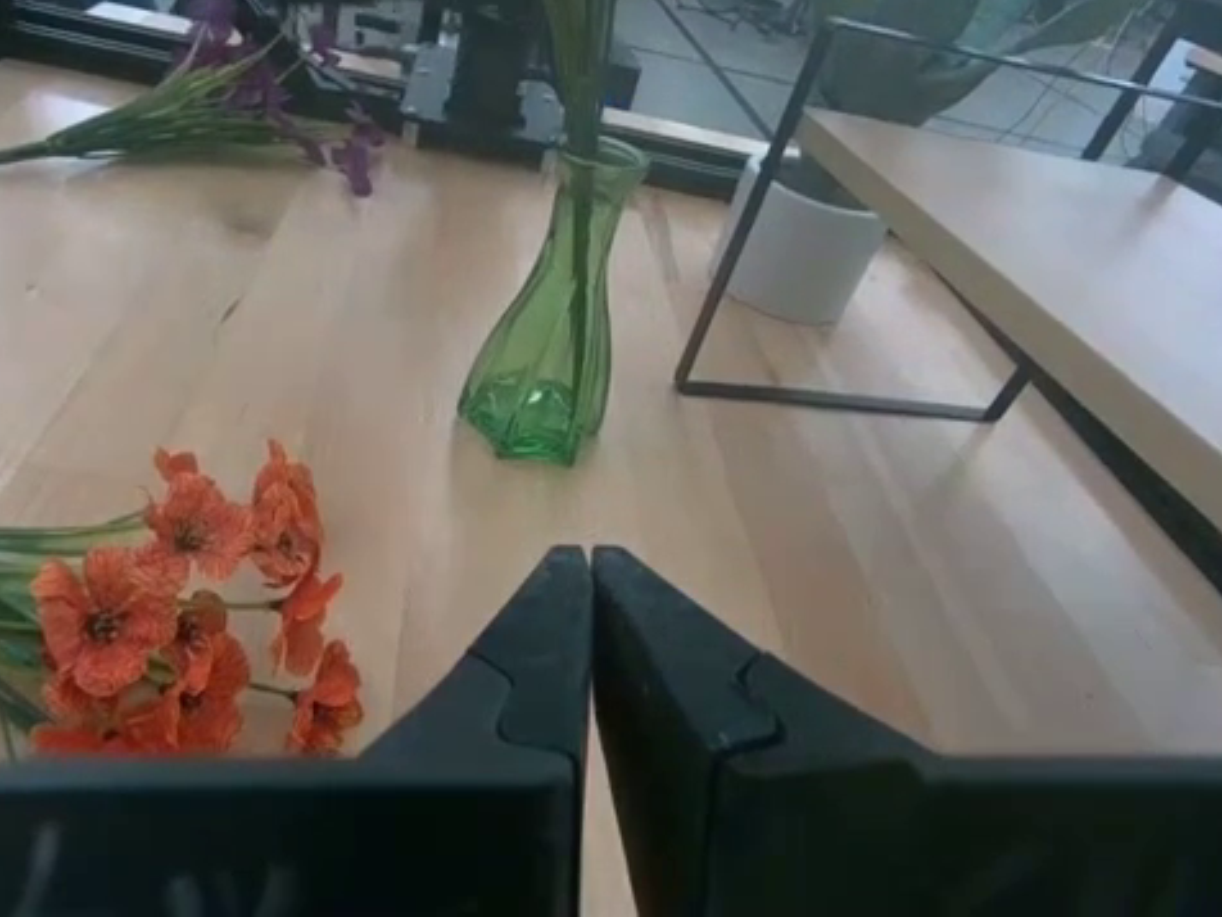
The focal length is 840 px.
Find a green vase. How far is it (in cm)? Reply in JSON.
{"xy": [537, 378], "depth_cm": 35.2}
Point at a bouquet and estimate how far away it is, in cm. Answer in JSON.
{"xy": [70, 617], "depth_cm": 20.0}
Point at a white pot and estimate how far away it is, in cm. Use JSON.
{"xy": [812, 240], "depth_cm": 49.1}
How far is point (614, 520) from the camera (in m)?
0.34
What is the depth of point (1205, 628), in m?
0.37
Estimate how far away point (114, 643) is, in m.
0.20
